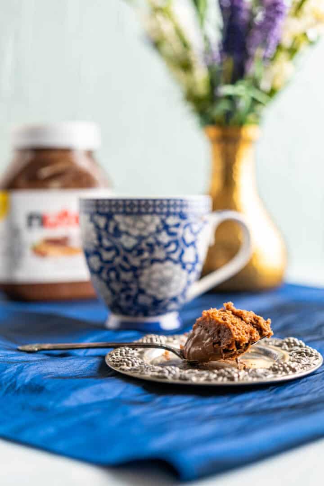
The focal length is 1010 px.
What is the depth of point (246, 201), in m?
0.847
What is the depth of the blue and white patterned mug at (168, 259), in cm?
68.2
